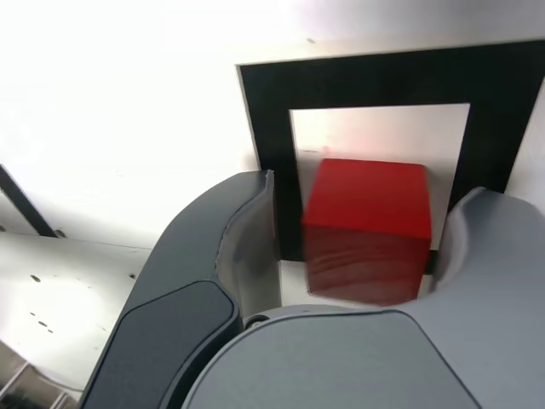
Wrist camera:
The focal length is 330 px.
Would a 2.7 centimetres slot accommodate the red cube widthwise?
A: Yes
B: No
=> B
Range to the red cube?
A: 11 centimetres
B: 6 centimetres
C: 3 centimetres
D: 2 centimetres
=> A
